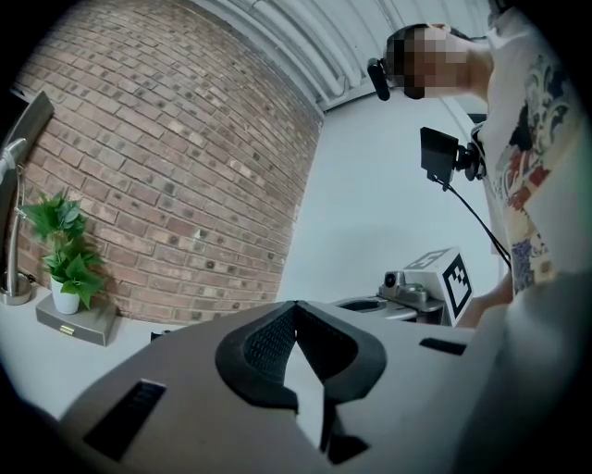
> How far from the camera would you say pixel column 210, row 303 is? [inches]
21.2 inches.
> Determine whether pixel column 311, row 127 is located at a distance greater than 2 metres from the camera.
No.
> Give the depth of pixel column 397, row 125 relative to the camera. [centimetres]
69.9 centimetres.
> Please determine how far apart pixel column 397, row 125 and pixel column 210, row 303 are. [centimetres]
154.6 centimetres.
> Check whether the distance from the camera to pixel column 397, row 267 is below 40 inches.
Yes.
